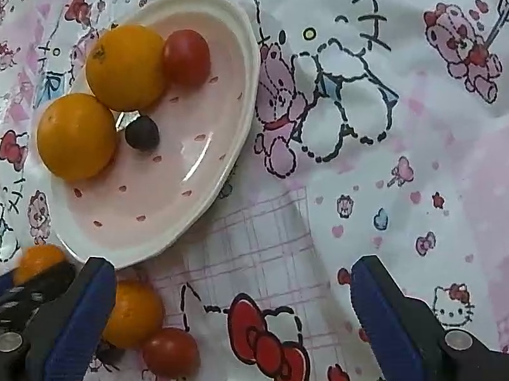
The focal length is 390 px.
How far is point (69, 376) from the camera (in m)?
0.075
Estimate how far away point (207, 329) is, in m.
0.202
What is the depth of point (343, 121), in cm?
17.9
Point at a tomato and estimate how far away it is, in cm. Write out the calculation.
Pixel: (186, 56)
Edges: (187, 28), (187, 91)
Span in pixels = 91 - 28 = 63 px
Actual span: about 4.2 cm
Distance from the camera = focal length * actual span / span in pixels = 390 * 4.2 / 63 = 26.0 cm
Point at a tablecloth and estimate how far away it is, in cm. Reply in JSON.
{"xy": [472, 131], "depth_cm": 15.6}
